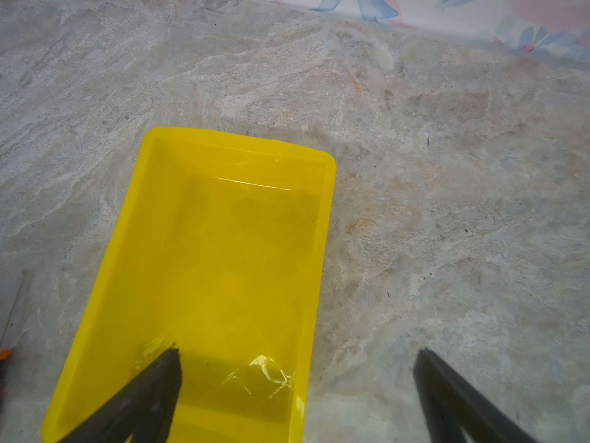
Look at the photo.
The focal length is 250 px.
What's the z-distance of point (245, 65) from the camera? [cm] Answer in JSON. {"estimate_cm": 34.6}
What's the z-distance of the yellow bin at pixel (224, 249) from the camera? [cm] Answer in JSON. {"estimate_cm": 27.7}
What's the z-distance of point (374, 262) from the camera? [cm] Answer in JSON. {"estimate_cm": 27.2}
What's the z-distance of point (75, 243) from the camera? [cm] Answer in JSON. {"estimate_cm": 28.7}
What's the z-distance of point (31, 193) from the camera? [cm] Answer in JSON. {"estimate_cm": 30.4}
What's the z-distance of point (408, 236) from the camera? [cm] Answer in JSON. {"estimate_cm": 27.8}
